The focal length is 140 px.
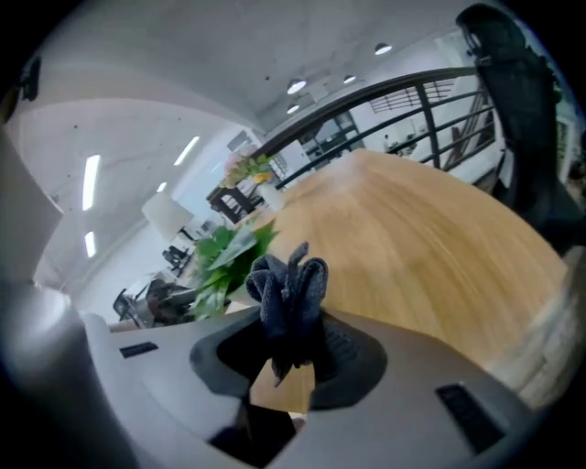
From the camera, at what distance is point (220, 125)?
11.424ft

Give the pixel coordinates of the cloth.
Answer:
(288, 292)

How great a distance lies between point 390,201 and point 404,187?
0.059 metres

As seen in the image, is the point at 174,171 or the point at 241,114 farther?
the point at 174,171

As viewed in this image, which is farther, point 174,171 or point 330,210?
point 174,171

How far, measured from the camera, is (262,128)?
4.539 meters

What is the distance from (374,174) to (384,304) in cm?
35.4

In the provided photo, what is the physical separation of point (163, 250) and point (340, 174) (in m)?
6.356

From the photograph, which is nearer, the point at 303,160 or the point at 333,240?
the point at 333,240

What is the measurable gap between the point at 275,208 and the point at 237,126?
5.001m

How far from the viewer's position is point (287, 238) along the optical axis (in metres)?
0.365

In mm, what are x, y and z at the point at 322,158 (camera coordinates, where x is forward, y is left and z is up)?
(717, -172, 456)

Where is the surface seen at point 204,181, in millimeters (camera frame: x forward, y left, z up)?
(4512, 3320, 2124)

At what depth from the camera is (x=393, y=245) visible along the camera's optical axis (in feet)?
0.595

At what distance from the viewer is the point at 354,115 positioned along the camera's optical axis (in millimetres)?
5184

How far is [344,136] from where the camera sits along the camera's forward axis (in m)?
6.007

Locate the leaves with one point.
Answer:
(224, 257)

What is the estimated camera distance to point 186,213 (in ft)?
1.494

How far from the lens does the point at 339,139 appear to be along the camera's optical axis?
6.070m
